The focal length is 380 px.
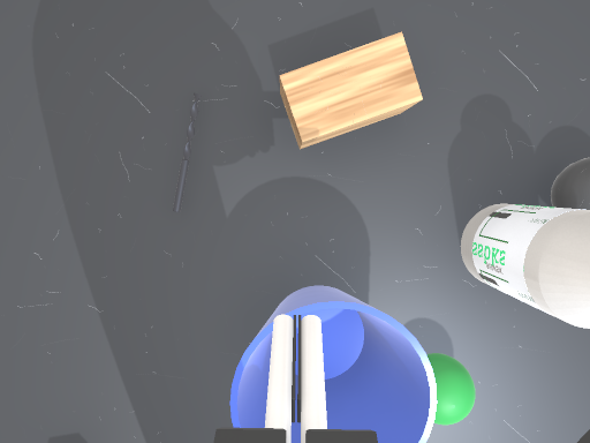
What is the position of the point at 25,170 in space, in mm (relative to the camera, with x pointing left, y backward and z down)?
(161, -230, -31)

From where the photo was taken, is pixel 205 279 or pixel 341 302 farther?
pixel 205 279

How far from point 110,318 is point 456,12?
0.922 ft

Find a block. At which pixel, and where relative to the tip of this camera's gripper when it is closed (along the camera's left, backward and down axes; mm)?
(349,90), offset (-27, -61, -102)

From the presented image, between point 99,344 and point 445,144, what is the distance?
248 mm

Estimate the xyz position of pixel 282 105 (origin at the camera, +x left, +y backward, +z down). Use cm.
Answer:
(0.7, -23.0, -6.9)

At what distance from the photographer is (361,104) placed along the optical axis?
0.639 feet

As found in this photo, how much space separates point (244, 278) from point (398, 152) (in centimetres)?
12.2

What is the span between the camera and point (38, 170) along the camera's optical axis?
0.23 metres

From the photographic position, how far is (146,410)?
0.804 ft

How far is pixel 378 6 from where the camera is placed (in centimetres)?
22.7

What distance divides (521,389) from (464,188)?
13.7 centimetres

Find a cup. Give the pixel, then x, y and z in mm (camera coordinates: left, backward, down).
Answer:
(355, 370), at (-37, -236, 92)

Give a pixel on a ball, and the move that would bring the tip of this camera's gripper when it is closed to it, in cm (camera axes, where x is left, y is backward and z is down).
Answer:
(452,389), offset (-8.5, -7.7, 5.6)

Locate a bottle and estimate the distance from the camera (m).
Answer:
(534, 256), 0.171 m

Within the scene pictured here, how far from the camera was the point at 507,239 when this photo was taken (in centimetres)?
19.4

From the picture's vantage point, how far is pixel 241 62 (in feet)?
0.75

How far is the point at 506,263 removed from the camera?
0.628ft

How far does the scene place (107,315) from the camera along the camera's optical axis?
0.24 meters
